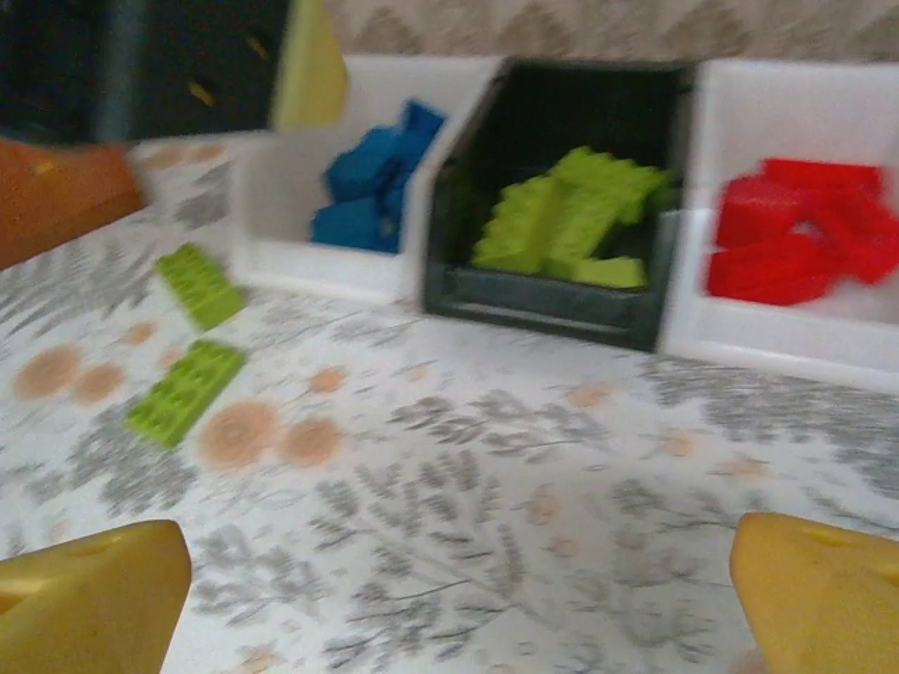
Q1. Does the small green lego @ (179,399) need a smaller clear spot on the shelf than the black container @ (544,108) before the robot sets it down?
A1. yes

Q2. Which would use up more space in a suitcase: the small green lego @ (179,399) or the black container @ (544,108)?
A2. the black container

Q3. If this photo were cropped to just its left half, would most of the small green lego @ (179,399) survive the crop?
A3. yes

